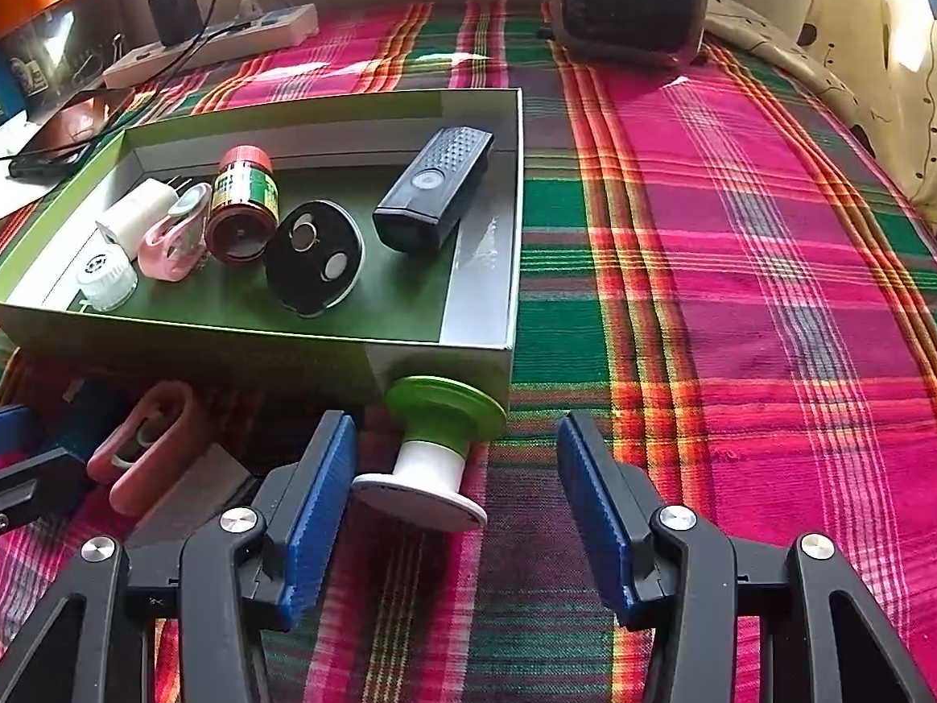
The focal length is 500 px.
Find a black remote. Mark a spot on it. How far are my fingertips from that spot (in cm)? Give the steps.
Where the fingertips would meet: at (456, 435), depth ≈ 12.9 cm
Black remote: at (425, 203), depth ≈ 18.0 cm
Ahead = object depth − fingertip depth = 18.0 − 12.9 = 5.1 cm
Right of the fingertips ≈ -1.1 cm
Down from the fingertips ≈ -7.1 cm
Distance = √(ahead² + right² + down²) = √(5.1² + (-1.1)² + (-7.1)²) = 8.8 cm
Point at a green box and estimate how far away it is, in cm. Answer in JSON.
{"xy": [443, 316], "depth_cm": 17.3}
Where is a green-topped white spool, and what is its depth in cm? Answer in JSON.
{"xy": [447, 414], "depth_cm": 12.3}
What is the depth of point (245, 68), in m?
0.382
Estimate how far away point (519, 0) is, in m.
0.462
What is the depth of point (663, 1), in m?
0.277
